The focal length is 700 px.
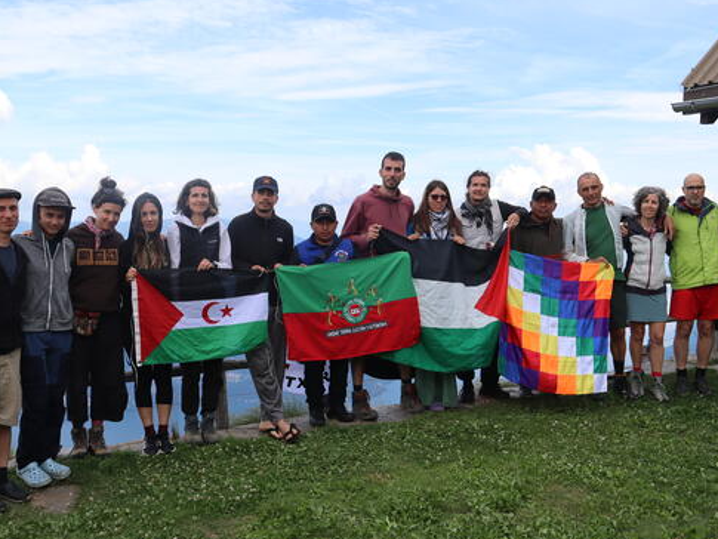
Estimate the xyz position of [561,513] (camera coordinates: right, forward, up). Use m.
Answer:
(1.40, 4.79, -1.69)

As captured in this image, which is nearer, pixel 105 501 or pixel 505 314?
pixel 105 501

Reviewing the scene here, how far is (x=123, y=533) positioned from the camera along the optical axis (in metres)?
4.66

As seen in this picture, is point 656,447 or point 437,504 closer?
point 437,504

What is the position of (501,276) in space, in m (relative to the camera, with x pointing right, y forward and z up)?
(1.58, 7.76, -0.08)

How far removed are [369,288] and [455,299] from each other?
99 centimetres

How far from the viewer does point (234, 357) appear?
7232mm

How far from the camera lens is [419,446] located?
636cm

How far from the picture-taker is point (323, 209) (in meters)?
7.26

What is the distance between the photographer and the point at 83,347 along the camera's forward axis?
6158mm

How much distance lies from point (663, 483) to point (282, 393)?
3698 millimetres

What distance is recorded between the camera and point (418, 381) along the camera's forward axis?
7.89 m

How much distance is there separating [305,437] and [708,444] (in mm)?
3705

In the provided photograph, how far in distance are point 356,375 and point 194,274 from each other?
86.0 inches

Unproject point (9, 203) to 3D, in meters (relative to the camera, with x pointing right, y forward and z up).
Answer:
(-2.60, 5.32, 0.49)

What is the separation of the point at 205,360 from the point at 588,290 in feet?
13.6

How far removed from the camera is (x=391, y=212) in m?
7.81

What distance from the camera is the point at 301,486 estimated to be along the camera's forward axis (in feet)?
17.8

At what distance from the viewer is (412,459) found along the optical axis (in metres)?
6.05

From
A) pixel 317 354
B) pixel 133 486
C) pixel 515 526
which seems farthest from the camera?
pixel 317 354

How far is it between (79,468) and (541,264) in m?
5.07

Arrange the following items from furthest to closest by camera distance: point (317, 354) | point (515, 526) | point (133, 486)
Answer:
point (317, 354) > point (133, 486) > point (515, 526)

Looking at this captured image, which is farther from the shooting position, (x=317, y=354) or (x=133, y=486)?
(x=317, y=354)
